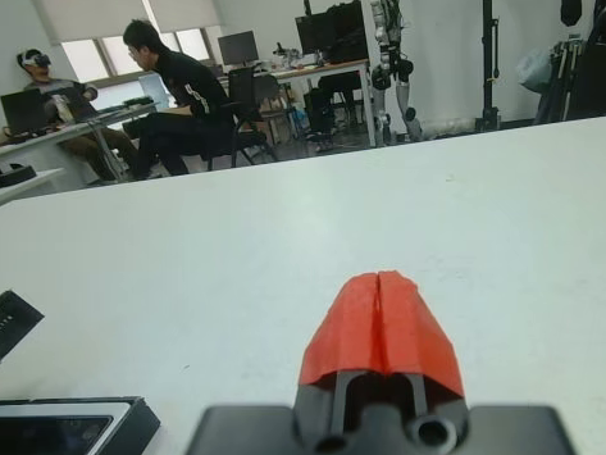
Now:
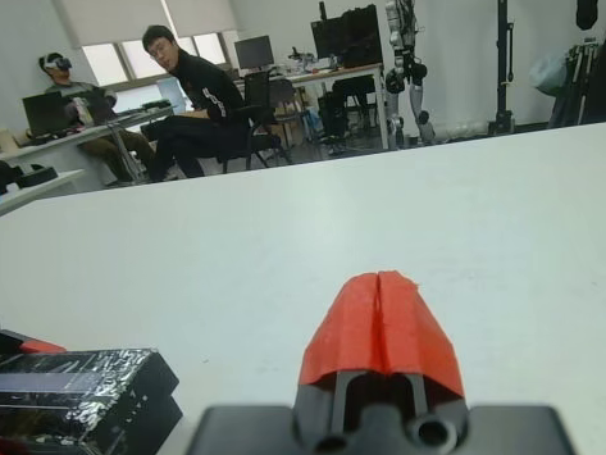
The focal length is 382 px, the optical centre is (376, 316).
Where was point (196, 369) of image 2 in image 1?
[179, 375]
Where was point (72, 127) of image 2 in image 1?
[52, 125]
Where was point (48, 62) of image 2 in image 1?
[26, 58]
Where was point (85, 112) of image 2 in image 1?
[65, 109]
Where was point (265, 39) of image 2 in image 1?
[250, 34]
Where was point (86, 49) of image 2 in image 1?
[65, 45]
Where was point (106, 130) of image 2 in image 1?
[87, 127]
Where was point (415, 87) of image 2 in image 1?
[401, 84]
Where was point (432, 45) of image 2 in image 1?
[418, 41]
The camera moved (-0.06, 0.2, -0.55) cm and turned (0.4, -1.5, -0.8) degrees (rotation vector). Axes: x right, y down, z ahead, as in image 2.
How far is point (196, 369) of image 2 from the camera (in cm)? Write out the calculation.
Same point in image 1: (179, 375)
Lens distortion: small
With the camera's turn undone = (179, 375) rotated by (-0.4, 1.5, 0.8) degrees = (190, 374)
Parallax in x = 190 - 196 = -6 px, too small to triangulate
Estimated depth: about 23.1 cm
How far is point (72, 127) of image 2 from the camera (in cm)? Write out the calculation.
Same point in image 1: (52, 125)
Lens distortion: too large to triangulate
Estimated depth: about 262.7 cm
